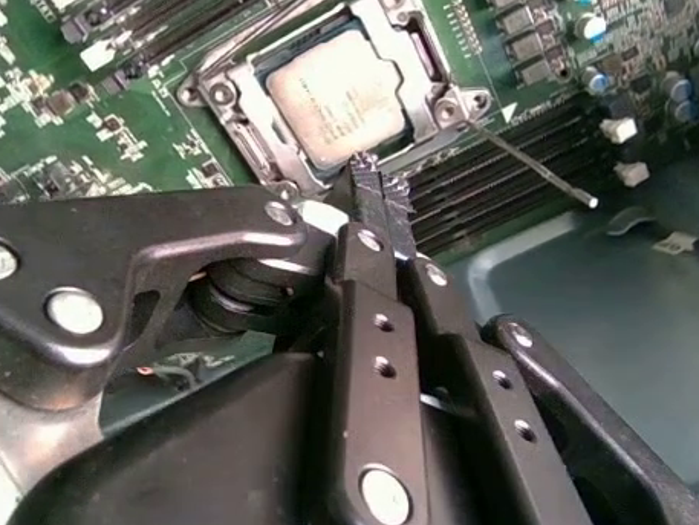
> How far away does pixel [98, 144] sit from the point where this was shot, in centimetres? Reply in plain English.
In this image, the depth of pixel [98, 144] is roughly 23.0 centimetres.
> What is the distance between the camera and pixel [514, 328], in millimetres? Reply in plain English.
Pixel [514, 328] appears at a camera distance of 121 millimetres.
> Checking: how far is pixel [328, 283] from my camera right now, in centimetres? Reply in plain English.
Pixel [328, 283] lies at roughly 10.5 centimetres from the camera.
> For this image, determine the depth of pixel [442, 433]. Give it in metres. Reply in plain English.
Along the camera's viewing axis, pixel [442, 433] is 0.088 metres out.
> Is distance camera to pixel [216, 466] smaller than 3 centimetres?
No
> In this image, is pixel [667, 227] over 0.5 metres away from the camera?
No
